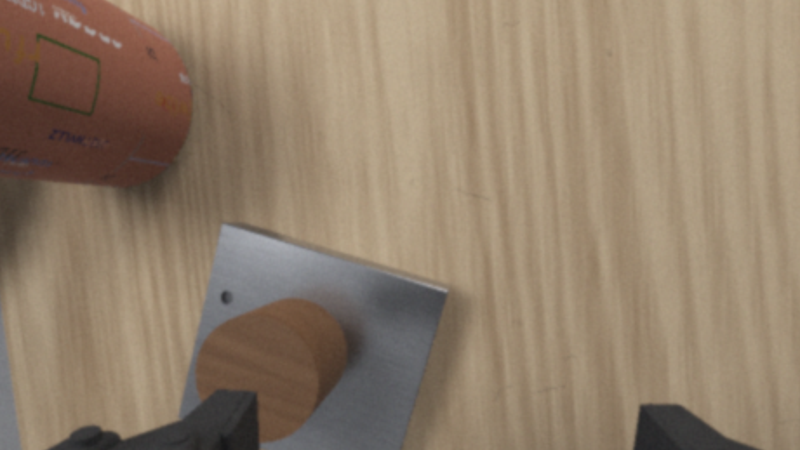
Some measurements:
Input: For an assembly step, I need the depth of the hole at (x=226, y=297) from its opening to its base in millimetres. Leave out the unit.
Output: 4
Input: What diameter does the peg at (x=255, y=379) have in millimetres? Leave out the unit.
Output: 44
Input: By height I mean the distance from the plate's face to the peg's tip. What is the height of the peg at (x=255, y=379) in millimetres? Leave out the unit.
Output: 36
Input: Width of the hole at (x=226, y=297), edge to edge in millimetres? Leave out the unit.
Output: 6
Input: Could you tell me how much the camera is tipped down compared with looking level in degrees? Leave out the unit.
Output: 81
